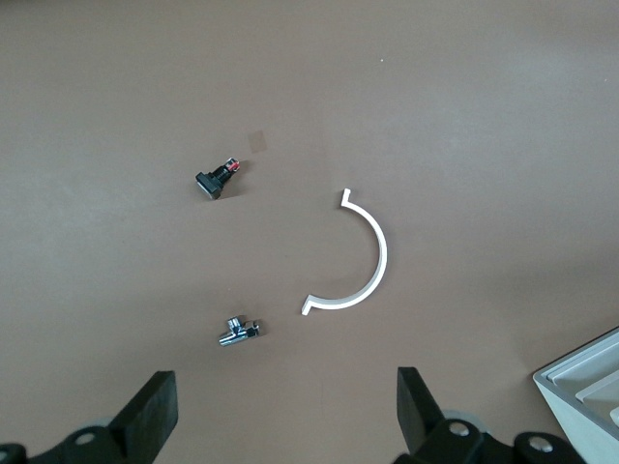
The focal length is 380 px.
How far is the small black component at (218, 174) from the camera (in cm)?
56.6
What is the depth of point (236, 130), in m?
0.55
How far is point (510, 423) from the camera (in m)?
0.58
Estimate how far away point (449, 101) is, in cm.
54.5
